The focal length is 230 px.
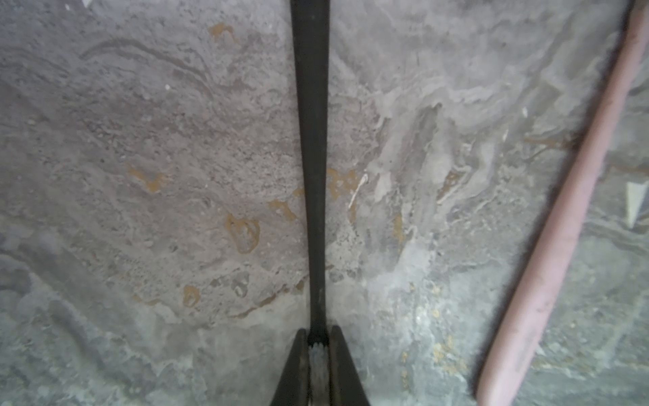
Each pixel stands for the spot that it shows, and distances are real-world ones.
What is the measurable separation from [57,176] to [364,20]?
135 mm

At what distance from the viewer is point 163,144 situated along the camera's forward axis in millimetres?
91

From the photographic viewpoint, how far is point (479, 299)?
0.098 metres

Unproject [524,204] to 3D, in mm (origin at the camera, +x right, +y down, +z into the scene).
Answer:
(87, -1, 96)

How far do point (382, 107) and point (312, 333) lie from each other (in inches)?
3.65

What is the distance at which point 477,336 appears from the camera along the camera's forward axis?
0.099 metres

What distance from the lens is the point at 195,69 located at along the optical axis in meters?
0.089

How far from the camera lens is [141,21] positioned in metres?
0.087

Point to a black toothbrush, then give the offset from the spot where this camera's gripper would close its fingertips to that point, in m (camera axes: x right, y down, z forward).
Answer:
(311, 140), offset (-0.003, -0.075, -0.005)

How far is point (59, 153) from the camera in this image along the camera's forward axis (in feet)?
0.294

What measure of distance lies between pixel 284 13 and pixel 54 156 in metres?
0.105

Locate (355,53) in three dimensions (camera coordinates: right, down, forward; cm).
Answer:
(1.5, -5.7, 9.0)

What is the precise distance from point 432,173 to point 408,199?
14mm

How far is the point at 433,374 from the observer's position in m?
0.100

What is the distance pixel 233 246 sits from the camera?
0.094m
